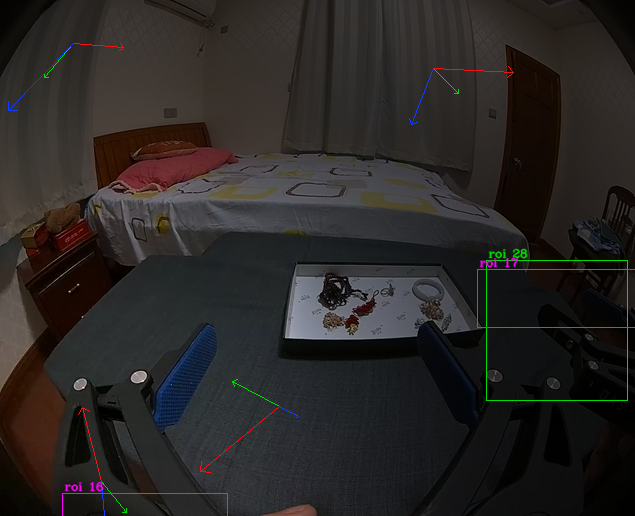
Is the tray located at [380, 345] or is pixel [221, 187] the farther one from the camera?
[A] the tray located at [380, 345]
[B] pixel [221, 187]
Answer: B
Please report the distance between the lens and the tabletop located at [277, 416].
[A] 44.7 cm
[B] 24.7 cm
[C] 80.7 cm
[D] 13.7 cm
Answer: B
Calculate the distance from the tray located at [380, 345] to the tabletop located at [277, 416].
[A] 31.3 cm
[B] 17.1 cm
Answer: B
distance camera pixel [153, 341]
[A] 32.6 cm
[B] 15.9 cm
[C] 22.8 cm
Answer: A
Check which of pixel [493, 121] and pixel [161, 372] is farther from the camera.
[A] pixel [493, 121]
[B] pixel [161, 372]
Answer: A
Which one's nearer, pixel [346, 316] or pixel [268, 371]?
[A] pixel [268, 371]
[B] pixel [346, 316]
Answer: A
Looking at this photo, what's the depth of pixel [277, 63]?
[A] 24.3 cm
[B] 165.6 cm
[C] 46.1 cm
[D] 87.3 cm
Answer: B
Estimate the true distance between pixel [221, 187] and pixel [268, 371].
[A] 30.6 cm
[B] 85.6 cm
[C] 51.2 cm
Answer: B
